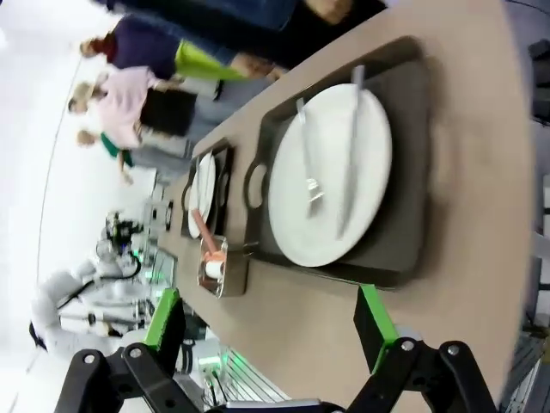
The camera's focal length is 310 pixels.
Next, the distance between point column 44, row 109 and point column 271, row 329.
1. 232 centimeters
2. 808 centimeters
3. 433 centimeters
4. 124 centimeters
=> 3
39 centimeters — is point column 471, row 134 closer than that to the camera?
1. No
2. Yes
=> 2
Which object, point column 44, row 109 or point column 271, row 329, has more distance to the camera?
1. point column 44, row 109
2. point column 271, row 329
=> 1
How far off is point column 69, row 188 from point column 247, row 249?
1. 393 centimeters
2. 196 centimeters
3. 98 centimeters
=> 1
What distance is point column 436, row 48 from the camera at?
1. 18 centimeters
2. 11 centimeters
3. 48 centimeters
4. 30 centimeters
=> 4
Estimate how far point column 436, row 48 lies from point column 471, row 134 in the physical scene.
1. 7 centimeters
2. 36 centimeters
3. 12 centimeters
4. 21 centimeters
=> 3
camera to point column 247, row 249 distance pls
1. 24 centimeters
2. 38 centimeters
3. 62 centimeters
4. 15 centimeters
=> 3
How far is point column 211, row 302 from where the picture was taken?
1. 34 centimeters
2. 79 centimeters
3. 52 centimeters
4. 122 centimeters
=> 2
